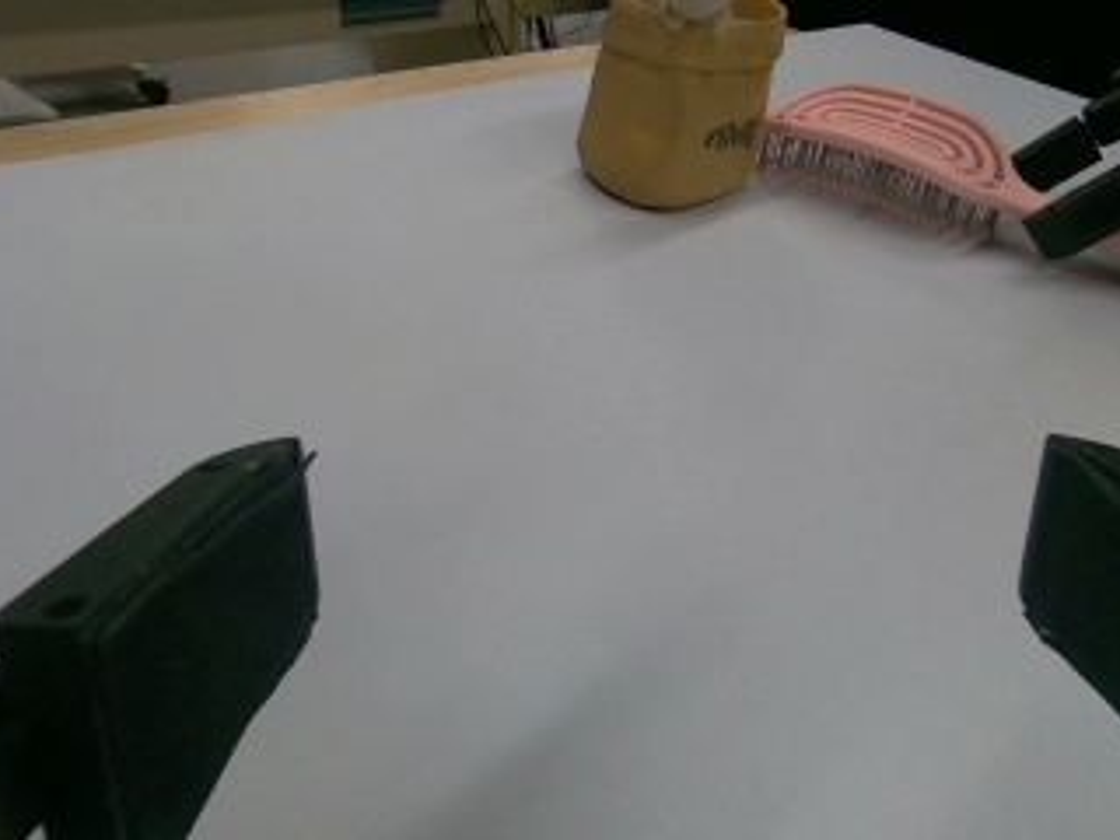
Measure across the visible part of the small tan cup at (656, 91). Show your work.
True span ≈ 7.5 cm
Edges: (592, 76), (762, 117)
Span in pixels = √((762 - 592)² + (117 - 76)²) = 175 px
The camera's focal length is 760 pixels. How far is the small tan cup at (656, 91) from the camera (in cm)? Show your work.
Distance from the camera = focal length · true span / span in pixels = 760 · 7.5 / 175 = 32.6 cm
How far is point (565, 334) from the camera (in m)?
0.260
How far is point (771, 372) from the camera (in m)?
0.256
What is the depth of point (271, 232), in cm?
29.0
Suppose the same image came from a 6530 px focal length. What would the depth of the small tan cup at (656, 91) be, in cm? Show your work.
Distance from the camera = focal length · true span / span in pixels = 6530 · 7.5 / 175 = 279.9 cm
